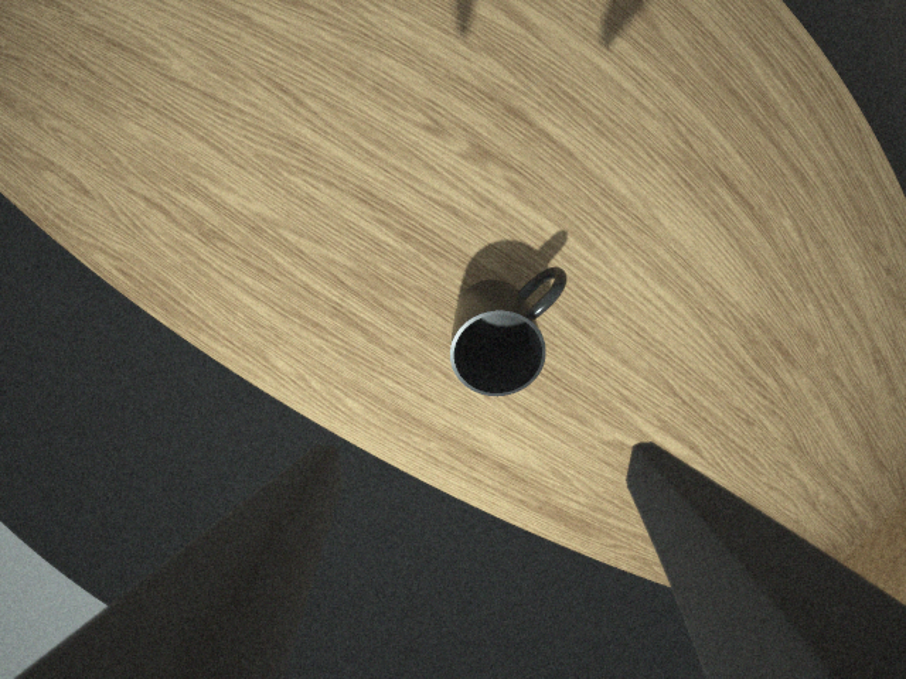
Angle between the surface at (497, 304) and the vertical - 0°
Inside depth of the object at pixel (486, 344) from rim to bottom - 3.0in
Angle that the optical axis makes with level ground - 65°
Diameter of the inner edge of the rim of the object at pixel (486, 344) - 2.6in
